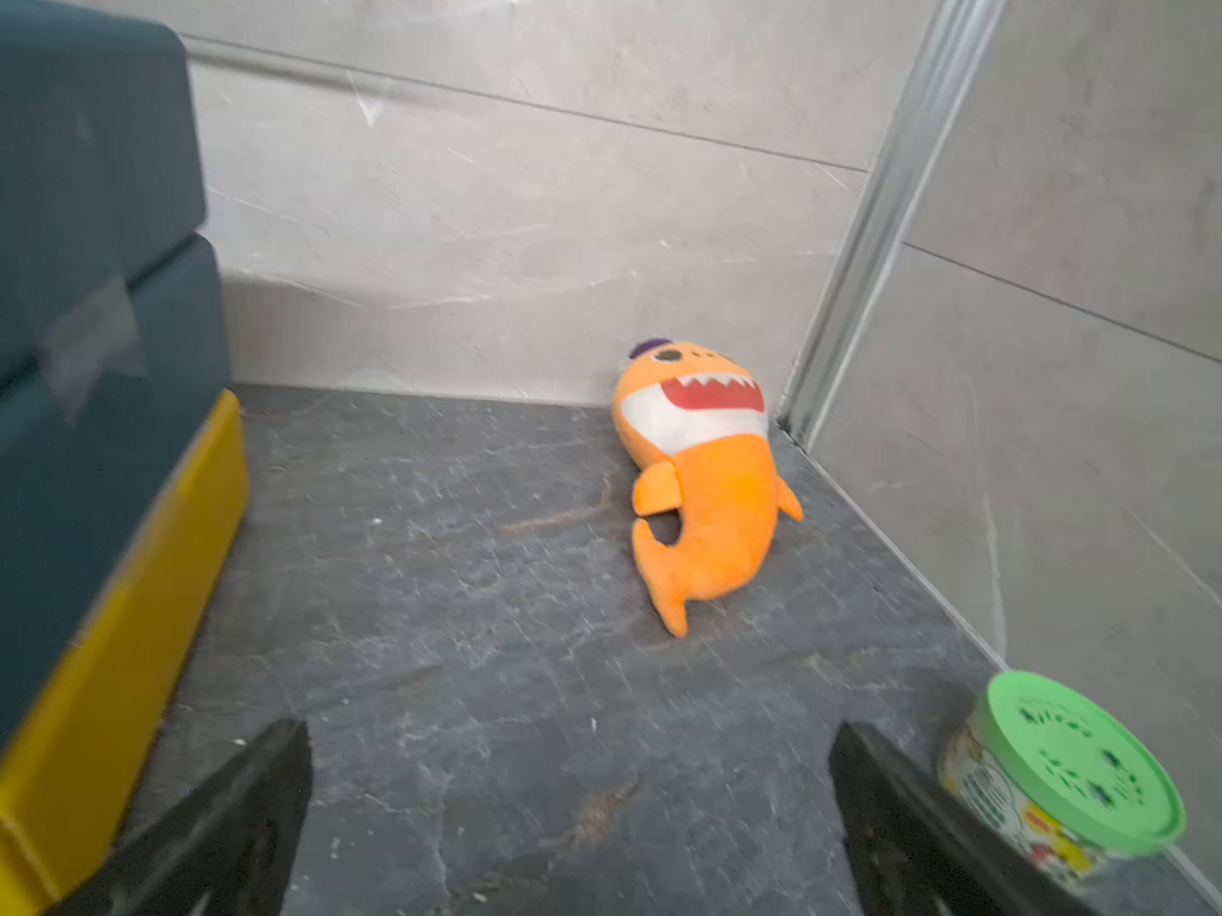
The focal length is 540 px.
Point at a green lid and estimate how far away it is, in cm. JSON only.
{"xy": [1071, 762], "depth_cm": 22.4}
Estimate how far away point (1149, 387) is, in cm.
33.9
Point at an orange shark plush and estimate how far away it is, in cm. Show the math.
Pixel: (705, 488)
Edges: (633, 498), (771, 452)
Size in the image = √((771 - 633)² + (498 - 452)²) = 145 px
Real size ≈ 9.9 cm
Depth = focal length × real size / size in the image = 540 × 9.9 / 145 = 36.9 cm
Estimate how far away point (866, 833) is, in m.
0.085
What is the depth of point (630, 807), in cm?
22.6
